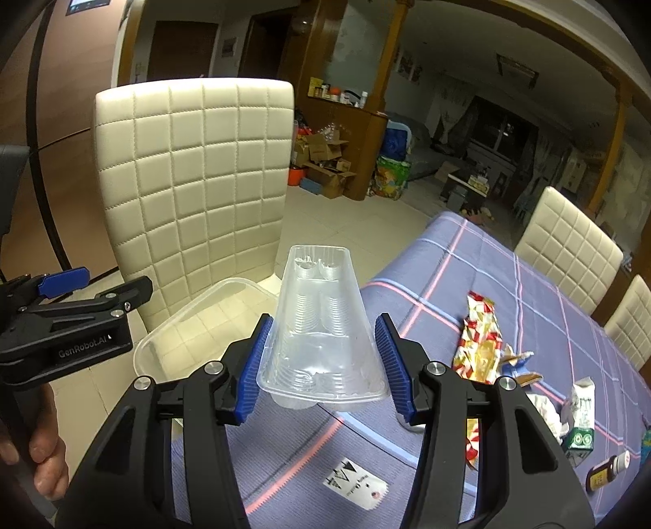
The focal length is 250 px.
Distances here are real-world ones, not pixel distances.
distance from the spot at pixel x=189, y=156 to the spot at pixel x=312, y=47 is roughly 2.45 m
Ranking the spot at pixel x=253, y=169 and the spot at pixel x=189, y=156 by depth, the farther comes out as the spot at pixel x=253, y=169.
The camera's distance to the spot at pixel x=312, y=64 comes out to 1.97 m.
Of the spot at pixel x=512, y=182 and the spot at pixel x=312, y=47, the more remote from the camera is the spot at pixel x=512, y=182.
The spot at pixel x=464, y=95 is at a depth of 4.11 m.
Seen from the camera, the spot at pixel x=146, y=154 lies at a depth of 0.29 m.
